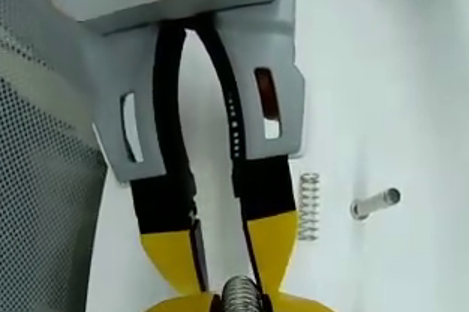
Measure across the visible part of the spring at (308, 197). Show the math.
Real span ≈ 5.3 cm
Endpoints: (307, 240), (309, 173)
Apparent span = sqrt((309 - 307)^2 + (240 - 173)^2) = 67 px
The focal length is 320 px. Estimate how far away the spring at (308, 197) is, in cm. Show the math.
Distance = focal length * real span / apparent span = 320 * 5.3 / 67 = 25.3 cm
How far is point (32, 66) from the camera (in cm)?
20.8
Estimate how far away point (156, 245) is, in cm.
12.2
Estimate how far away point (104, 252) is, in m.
0.229
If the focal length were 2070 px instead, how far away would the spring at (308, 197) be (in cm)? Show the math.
Distance = focal length * real span / apparent span = 2070 * 5.3 / 67 = 163.7 cm
